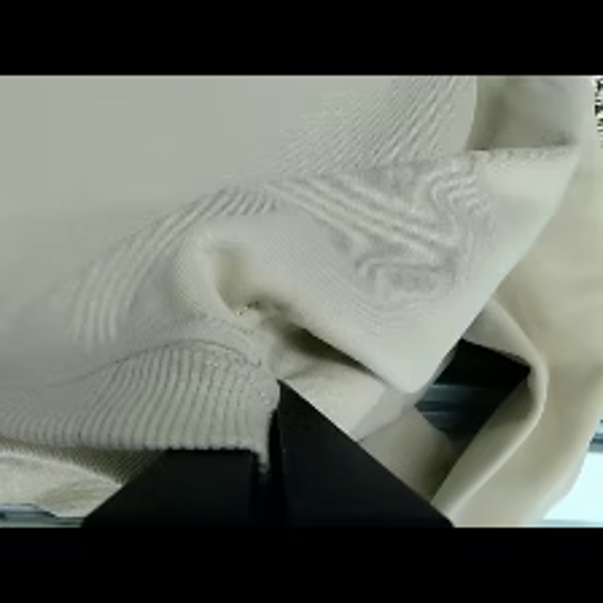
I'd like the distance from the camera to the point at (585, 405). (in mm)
Around 414 mm.
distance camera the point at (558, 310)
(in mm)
It's about 408 mm away.
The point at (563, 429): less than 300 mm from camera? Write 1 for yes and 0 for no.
0
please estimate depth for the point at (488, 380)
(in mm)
Roughly 449 mm from the viewpoint.
